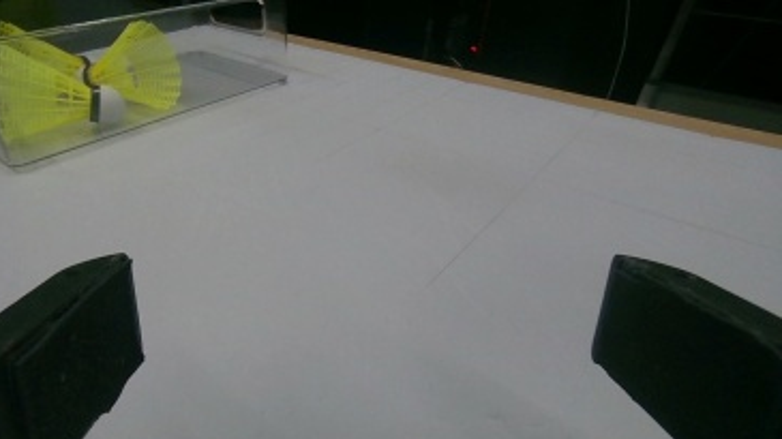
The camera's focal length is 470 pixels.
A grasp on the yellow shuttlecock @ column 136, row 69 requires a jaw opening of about 6 centimetres.
